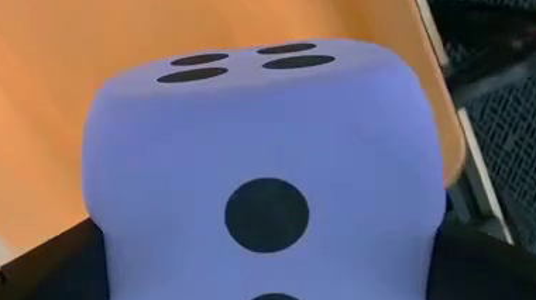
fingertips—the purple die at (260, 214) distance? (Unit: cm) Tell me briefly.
Close to 2.0 cm.
